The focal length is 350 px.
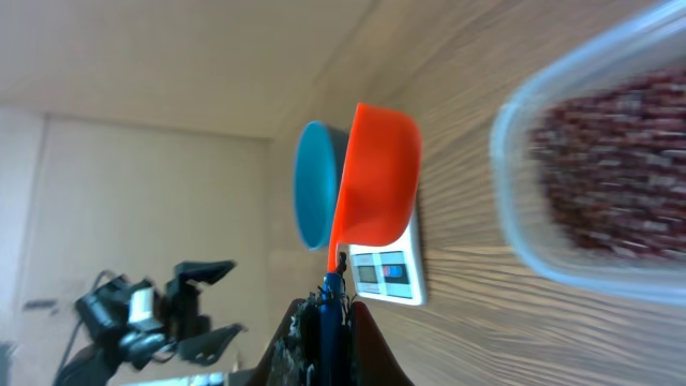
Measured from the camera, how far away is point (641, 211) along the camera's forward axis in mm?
173

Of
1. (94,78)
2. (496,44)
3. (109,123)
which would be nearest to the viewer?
(496,44)

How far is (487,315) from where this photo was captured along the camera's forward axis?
31.3cm

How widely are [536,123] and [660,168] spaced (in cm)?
6.2

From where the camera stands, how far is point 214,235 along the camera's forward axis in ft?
3.68

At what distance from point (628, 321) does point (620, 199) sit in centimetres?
8.7

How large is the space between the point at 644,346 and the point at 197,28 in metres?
0.68

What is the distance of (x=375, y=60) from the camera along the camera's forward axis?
0.52m

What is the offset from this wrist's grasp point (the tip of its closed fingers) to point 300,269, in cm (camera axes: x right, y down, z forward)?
(-9.4, 15.4, 74.4)

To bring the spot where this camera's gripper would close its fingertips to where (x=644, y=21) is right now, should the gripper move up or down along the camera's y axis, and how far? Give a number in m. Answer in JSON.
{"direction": "up", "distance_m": 0.107}

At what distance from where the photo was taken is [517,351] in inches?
11.12

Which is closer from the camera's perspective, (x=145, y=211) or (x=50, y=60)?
(x=50, y=60)

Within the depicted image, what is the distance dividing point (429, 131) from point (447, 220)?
0.10 m

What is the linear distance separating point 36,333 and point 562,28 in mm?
1272

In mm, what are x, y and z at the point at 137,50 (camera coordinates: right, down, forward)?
(-379, -263, 646)

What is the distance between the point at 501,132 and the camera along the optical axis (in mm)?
212

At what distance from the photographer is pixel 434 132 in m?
0.39

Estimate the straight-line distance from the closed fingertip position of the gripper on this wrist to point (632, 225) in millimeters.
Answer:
170

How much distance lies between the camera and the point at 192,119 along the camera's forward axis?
1004mm

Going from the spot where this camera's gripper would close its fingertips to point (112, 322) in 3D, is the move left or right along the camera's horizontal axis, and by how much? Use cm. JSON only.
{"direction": "left", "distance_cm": 32.0}

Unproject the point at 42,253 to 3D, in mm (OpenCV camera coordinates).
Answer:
(-801, 168, 928)

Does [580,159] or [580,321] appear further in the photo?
[580,321]

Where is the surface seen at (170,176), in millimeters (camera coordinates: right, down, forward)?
(-527, -46, 1081)

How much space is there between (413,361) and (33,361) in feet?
3.45

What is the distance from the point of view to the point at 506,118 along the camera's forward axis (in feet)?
0.68

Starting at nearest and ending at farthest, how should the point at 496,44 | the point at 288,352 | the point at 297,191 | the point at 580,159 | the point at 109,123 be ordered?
the point at 288,352, the point at 580,159, the point at 496,44, the point at 297,191, the point at 109,123

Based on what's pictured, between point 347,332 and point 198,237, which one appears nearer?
point 347,332
